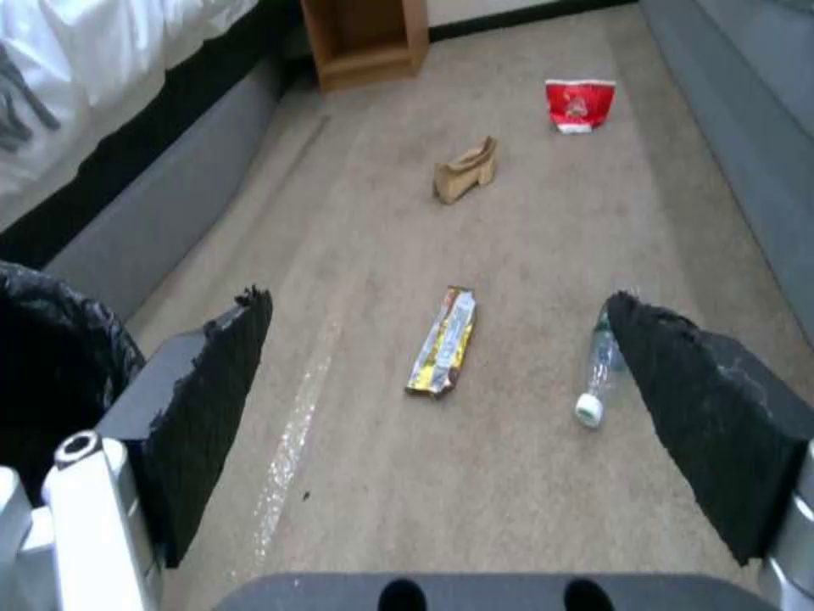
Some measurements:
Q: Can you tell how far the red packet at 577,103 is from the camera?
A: 1027 mm
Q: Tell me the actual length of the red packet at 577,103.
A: 143 mm
